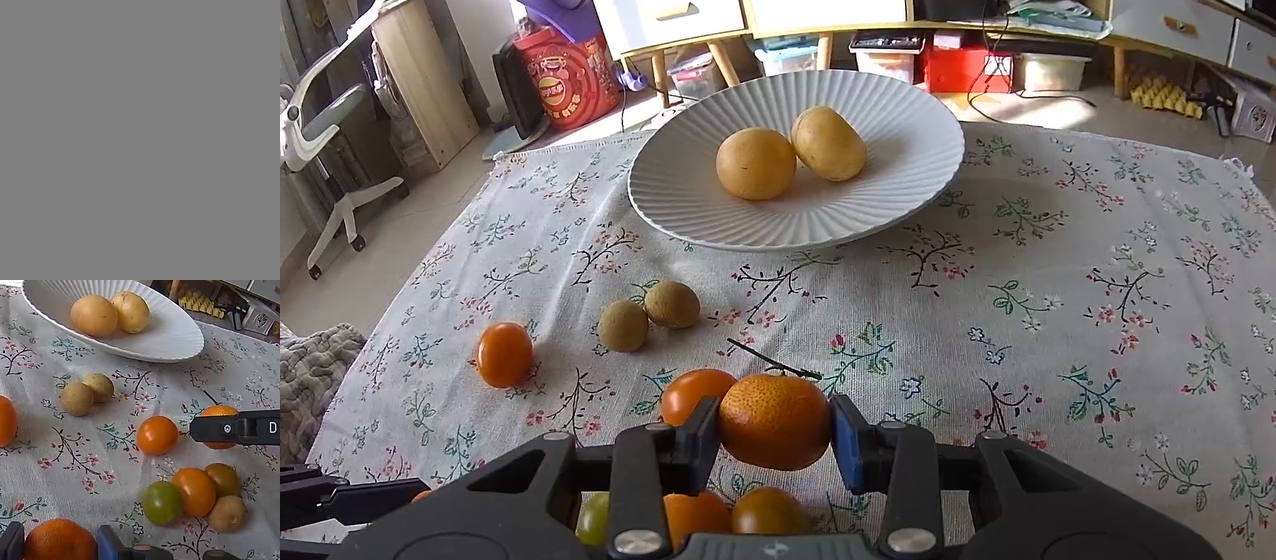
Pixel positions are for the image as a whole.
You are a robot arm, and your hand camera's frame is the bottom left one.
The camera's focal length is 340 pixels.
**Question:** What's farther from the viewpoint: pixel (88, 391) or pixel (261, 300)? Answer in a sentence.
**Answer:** Depth comparison of pixel (88, 391) and pixel (261, 300): the farther is pixel (261, 300).

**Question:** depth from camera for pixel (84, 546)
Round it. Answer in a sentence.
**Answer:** The distance between the lens and pixel (84, 546) is 5in.

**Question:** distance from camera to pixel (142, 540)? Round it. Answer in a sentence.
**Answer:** Pixel (142, 540) appears at a camera distance of 8in.

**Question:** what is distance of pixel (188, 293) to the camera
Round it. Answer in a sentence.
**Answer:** From where the picture was taken, pixel (188, 293) is about 63in away.

